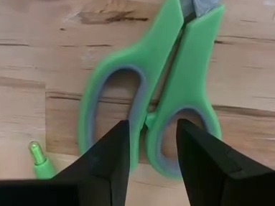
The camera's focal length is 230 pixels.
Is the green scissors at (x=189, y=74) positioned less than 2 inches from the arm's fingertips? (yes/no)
yes
